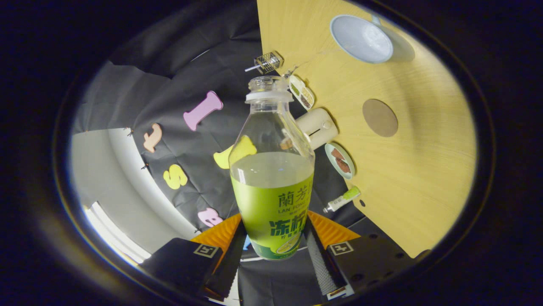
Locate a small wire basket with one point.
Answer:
(268, 62)

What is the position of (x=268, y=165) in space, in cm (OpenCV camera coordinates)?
(-0.4, 0.6, 7.7)

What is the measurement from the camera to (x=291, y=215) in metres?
0.085

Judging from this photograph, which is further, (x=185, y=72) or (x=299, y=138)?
(x=185, y=72)

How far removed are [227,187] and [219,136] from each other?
0.391 m

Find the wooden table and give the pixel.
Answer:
[424, 178]

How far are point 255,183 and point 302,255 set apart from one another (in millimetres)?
1085

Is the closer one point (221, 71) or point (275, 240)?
point (275, 240)

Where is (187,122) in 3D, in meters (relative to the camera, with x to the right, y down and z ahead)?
(-0.596, -0.260, 0.757)

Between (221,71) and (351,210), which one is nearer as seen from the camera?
(221,71)

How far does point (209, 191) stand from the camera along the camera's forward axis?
0.891 metres

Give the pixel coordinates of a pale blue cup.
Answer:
(361, 38)

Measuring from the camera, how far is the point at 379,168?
1.242 ft

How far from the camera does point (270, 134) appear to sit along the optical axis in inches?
3.16

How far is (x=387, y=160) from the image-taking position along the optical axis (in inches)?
11.92

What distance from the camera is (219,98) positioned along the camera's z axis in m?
0.700

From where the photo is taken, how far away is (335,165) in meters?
0.724

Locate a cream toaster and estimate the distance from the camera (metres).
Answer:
(317, 126), 0.539 metres

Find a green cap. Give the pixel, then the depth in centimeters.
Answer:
(341,199), 69.6 centimeters

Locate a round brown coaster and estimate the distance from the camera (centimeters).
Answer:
(380, 117), 24.3 centimeters

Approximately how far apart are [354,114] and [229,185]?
835 mm

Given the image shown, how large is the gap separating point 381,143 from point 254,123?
15.01 inches

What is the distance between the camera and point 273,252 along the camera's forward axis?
102mm
